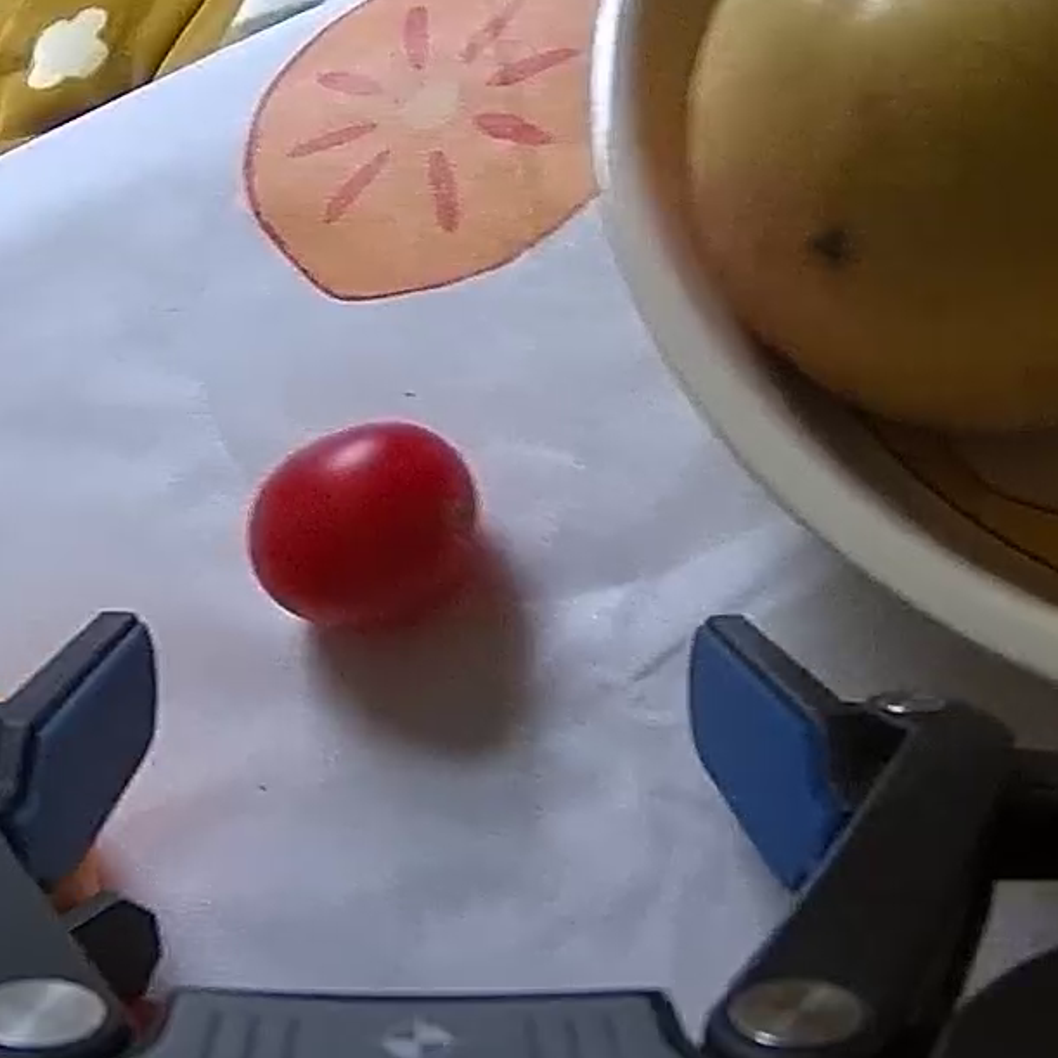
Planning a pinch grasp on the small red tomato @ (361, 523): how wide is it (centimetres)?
3.5

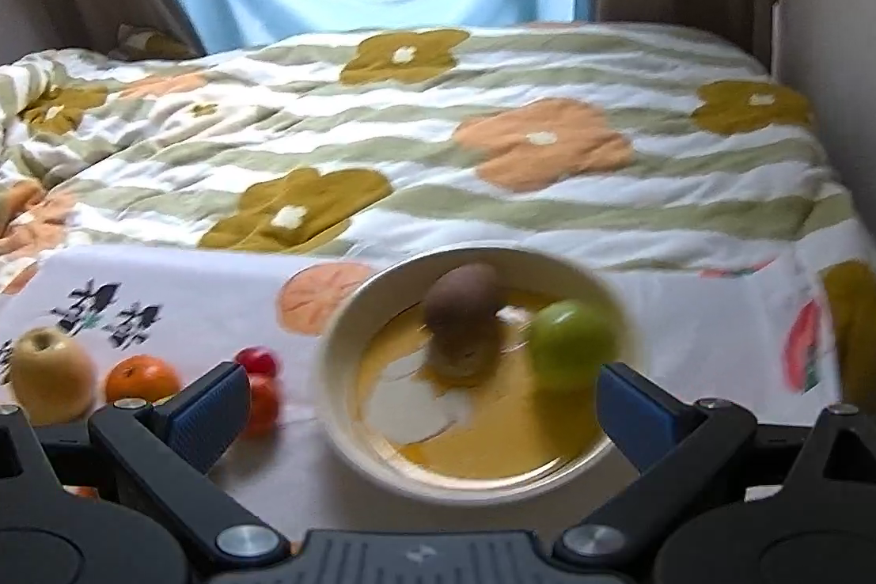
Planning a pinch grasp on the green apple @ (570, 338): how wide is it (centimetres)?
5.2

